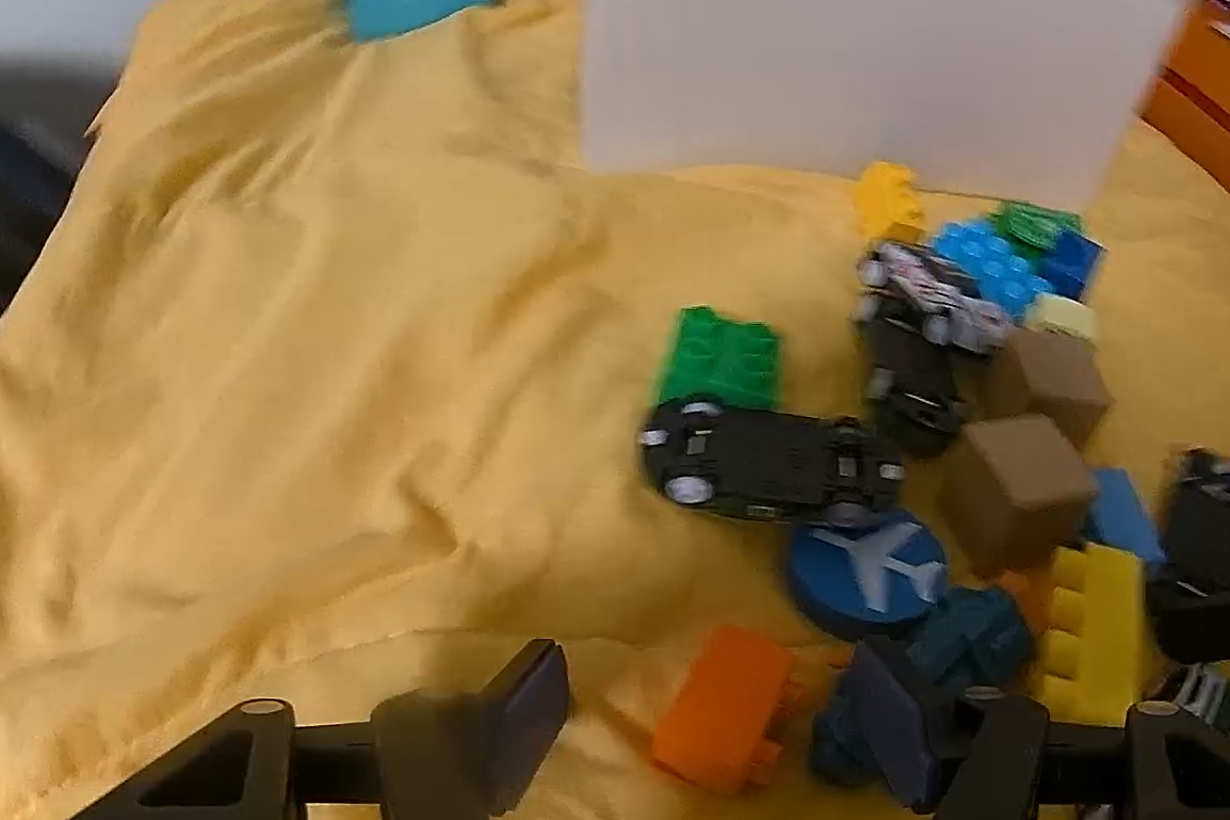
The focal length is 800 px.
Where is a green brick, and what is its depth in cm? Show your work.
Pixel: (719, 355)
Endpoints: (666, 354), (780, 360)
Span in the image = √((780 − 666)² + (360 − 354)²) = 114 px
Real span ≈ 3.2 cm
Distance from the camera = focal length × real span / span in the image = 800 × 3.2 / 114 = 22.5 cm
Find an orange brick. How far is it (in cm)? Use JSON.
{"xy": [725, 723], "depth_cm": 15.7}
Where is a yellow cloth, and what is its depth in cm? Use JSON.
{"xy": [282, 403], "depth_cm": 20.0}
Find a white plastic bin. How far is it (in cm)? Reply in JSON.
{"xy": [869, 41], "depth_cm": 25.7}
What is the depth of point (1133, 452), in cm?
24.0
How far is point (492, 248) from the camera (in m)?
0.23
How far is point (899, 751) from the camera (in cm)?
10.9
